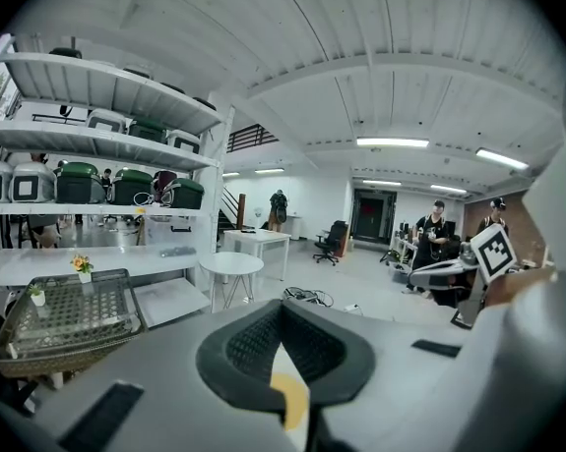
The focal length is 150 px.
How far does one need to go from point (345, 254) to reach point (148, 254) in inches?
189.63

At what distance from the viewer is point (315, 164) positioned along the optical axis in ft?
14.413

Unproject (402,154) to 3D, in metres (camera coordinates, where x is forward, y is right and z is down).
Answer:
(2.913, 2.957, -1.762)

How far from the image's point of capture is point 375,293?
2113 mm

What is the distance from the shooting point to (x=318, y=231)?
4.630m

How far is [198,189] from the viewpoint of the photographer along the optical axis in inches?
46.10

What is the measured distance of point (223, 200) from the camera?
5478 millimetres

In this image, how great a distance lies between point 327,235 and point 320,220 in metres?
0.546

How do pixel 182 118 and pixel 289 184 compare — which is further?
pixel 289 184

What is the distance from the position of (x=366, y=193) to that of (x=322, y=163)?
98.90 inches

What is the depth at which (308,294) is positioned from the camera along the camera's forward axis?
177.2cm

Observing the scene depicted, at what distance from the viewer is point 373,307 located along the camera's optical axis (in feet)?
5.613

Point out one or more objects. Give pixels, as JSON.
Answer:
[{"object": "egg pillow", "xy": [289, 401]}]

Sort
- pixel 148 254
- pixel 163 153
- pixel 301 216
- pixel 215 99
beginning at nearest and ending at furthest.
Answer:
pixel 163 153 → pixel 148 254 → pixel 215 99 → pixel 301 216

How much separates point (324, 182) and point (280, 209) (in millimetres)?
1692

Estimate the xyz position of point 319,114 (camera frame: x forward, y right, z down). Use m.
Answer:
(2.271, 0.665, -2.012)

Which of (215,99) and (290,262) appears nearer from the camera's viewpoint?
(215,99)

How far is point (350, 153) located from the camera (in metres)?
3.591
